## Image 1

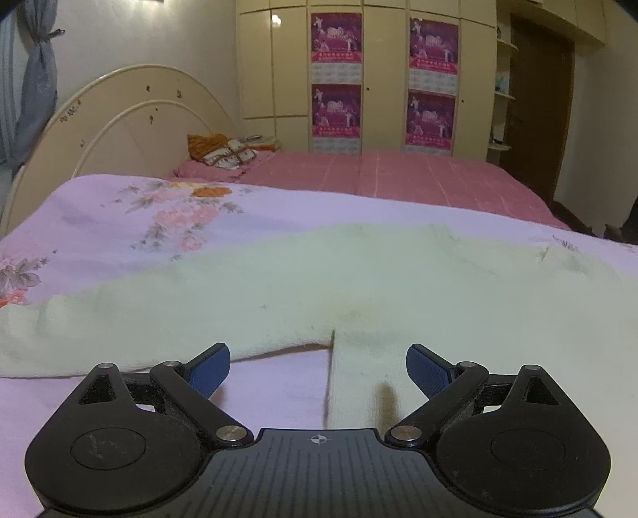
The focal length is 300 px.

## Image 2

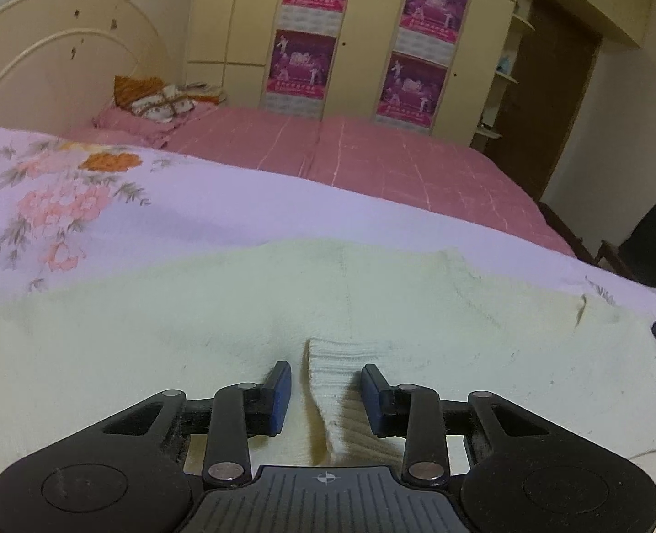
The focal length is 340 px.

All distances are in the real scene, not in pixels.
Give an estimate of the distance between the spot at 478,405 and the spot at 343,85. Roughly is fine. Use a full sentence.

Measured in 3D, the distance from the spot at 478,405 to the spot at 343,85 is 2.34 metres.

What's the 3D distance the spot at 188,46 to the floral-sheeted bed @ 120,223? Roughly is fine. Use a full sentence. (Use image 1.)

Taking depth into account, the spot at 188,46 and the floral-sheeted bed @ 120,223 are 1.60 metres apart.

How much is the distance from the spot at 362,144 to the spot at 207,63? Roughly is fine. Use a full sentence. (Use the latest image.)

The spot at 362,144 and the spot at 207,63 sit about 1.34 metres from each other.

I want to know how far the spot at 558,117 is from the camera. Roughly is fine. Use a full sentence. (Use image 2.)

The photo places the spot at 558,117 at a depth of 2.50 metres.

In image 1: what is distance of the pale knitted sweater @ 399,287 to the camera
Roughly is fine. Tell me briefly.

The depth of the pale knitted sweater @ 399,287 is 0.26 metres.

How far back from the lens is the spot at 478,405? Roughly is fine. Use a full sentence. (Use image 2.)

As far as I can tell, the spot at 478,405 is 0.09 metres from the camera.

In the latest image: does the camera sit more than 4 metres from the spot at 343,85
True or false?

False.

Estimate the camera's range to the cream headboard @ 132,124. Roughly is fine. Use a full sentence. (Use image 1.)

Relative to the camera, the cream headboard @ 132,124 sits at a depth of 1.05 metres.

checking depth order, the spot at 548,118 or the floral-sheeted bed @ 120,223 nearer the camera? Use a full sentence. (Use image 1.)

Of the spot at 548,118 and the floral-sheeted bed @ 120,223, the shallower in depth is the floral-sheeted bed @ 120,223.

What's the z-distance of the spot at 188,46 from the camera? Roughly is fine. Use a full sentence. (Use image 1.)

The estimated depth of the spot at 188,46 from the camera is 1.21 metres.

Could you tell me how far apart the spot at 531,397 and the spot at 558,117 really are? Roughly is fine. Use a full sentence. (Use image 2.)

A string stretched from the spot at 531,397 to the spot at 558,117 would measure 3.45 metres.

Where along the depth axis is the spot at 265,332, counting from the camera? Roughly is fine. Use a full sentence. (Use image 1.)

From the lens, the spot at 265,332 is about 0.21 metres away.

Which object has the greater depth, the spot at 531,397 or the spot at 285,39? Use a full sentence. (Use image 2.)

Of the pair the spot at 531,397 and the spot at 285,39, the one farther out is the spot at 285,39.

